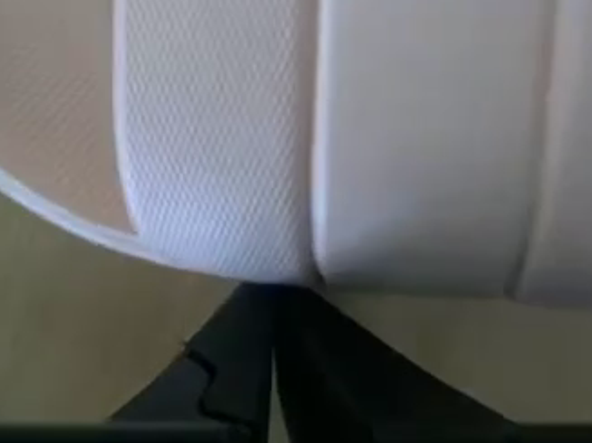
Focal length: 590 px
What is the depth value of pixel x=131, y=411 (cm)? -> About 6.0cm.
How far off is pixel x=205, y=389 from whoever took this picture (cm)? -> About 6.4cm.
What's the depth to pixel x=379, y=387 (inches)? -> About 2.7in.
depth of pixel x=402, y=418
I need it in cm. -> About 6.1cm.
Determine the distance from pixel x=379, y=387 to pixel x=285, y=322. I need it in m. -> About 0.024m.
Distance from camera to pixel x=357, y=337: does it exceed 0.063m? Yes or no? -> Yes.
